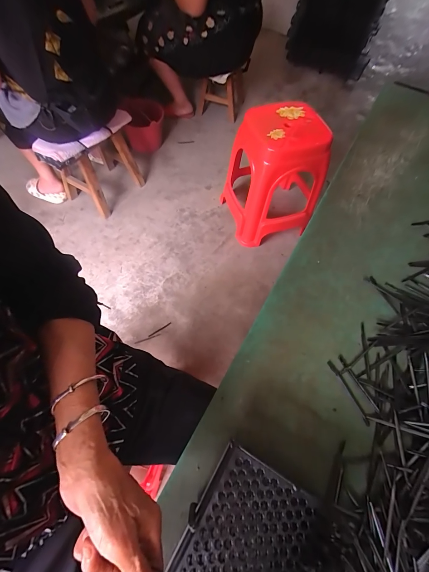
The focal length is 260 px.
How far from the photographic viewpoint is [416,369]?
0.439 m

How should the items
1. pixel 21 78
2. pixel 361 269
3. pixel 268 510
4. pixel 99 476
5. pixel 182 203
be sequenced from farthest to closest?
pixel 182 203 → pixel 21 78 → pixel 361 269 → pixel 268 510 → pixel 99 476

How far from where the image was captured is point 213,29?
119.2cm

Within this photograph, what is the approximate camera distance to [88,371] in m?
0.282

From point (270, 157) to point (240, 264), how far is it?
47.0 cm

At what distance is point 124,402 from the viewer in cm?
40.8

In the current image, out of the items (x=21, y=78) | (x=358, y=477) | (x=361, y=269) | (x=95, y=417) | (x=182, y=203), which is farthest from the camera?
(x=182, y=203)

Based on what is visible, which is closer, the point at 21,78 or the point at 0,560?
the point at 0,560

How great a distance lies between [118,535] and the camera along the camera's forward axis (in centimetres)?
21.2

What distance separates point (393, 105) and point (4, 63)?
1.198m

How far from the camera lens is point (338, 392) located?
1.396ft

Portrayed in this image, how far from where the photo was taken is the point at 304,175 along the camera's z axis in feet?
3.560

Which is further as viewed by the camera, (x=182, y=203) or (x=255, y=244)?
(x=182, y=203)

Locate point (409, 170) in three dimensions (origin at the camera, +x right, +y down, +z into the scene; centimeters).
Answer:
(49.5, -29.4, 65.9)

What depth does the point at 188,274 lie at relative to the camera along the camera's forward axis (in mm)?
1194

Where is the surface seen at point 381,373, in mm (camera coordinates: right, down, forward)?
(283, 148, 440)

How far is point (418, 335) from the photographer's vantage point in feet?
1.501

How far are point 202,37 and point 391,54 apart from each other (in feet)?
4.726

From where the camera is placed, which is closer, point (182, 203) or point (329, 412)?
point (329, 412)

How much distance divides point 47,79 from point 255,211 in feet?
2.773

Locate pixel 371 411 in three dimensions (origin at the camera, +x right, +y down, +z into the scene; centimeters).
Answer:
(24.8, 19.8, 40.9)

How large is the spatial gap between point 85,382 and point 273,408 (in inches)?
11.13

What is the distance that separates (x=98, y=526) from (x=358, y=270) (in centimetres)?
54.4
